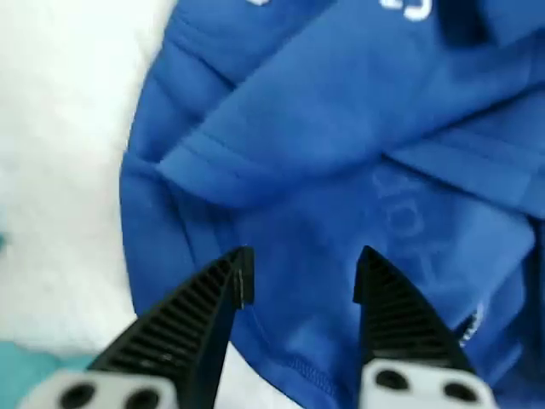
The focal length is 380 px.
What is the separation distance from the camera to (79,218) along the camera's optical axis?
0.168 metres

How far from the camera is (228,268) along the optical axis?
0.391ft

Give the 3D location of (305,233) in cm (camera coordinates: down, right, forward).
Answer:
(1.2, 1.4, 15.6)

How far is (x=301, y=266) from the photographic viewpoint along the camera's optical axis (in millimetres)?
158

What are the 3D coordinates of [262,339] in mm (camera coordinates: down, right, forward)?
(58, -4, 164)

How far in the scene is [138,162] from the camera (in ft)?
0.494

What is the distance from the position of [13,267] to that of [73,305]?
3.2 centimetres

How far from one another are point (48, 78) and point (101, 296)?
0.096 m

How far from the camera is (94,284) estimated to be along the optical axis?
0.175 meters

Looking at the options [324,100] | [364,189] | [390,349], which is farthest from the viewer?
[364,189]

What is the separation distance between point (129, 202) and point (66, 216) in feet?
0.119

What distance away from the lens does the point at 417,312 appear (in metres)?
0.095

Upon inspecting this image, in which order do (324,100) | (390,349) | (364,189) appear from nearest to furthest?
(390,349) → (324,100) → (364,189)

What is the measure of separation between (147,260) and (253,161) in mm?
65

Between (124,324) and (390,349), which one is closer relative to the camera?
(390,349)

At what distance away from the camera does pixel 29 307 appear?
0.589 feet

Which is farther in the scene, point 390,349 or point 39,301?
point 39,301

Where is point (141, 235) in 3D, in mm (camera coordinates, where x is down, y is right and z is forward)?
(13, -53, 156)

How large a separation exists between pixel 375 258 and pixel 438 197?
0.163ft

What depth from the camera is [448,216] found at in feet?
0.485

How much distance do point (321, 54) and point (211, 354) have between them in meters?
0.091

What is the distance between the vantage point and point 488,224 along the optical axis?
0.472 ft
